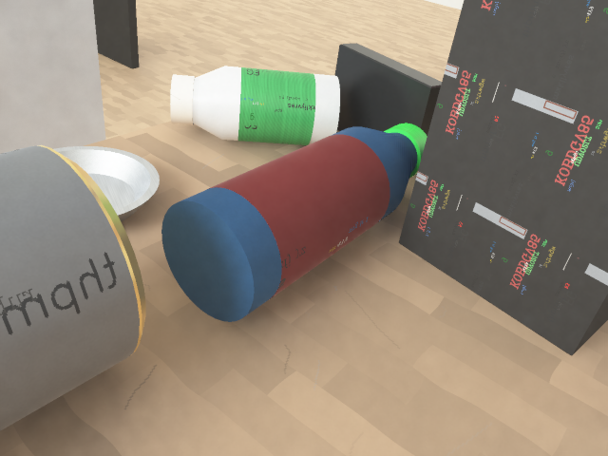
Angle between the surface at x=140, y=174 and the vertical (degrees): 39 degrees
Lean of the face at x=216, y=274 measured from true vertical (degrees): 0 degrees
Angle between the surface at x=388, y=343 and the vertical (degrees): 90 degrees
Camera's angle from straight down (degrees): 56 degrees
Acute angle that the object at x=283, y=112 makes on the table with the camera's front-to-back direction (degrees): 80 degrees
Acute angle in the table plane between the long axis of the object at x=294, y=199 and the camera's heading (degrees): 34 degrees
